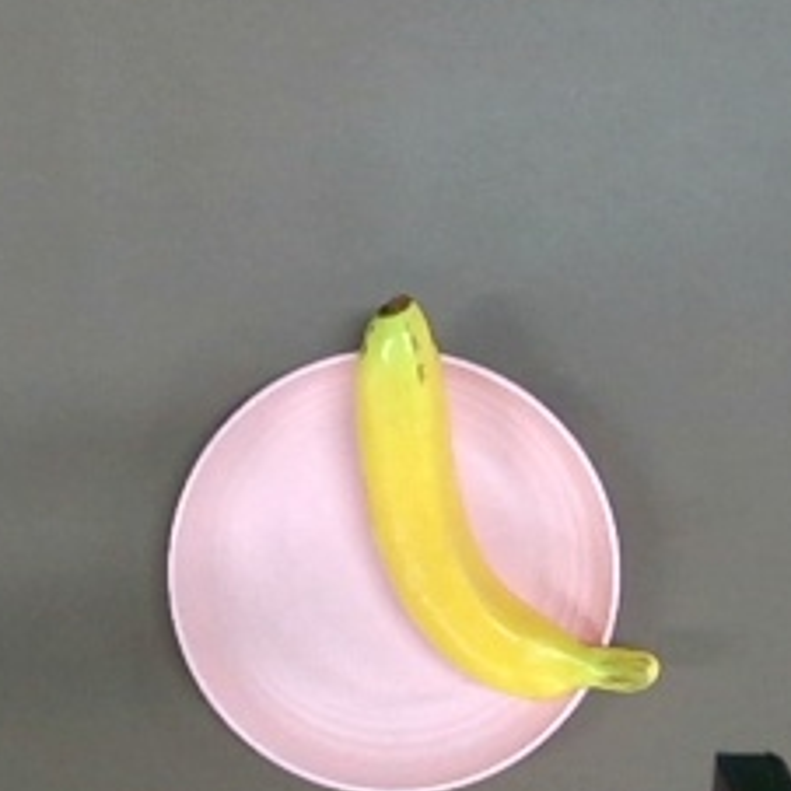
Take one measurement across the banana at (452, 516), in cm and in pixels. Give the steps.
Physical size ≈ 17.0 cm
Edge pixels: (358, 375), (573, 698)
Size in pixels = √((573 − 358)² + (698 − 375)²) = 388 px
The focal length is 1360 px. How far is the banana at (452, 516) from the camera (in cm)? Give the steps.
Distance = focal length × physical size ÷ size in pixels = 1360 × 17.0 ÷ 388 = 59.6 cm
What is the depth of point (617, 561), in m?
0.597
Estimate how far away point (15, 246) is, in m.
0.617
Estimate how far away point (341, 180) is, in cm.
61.3
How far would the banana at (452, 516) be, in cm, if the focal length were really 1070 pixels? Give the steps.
Distance = focal length × physical size ÷ size in pixels = 1070 × 17.0 ÷ 388 = 46.9 cm
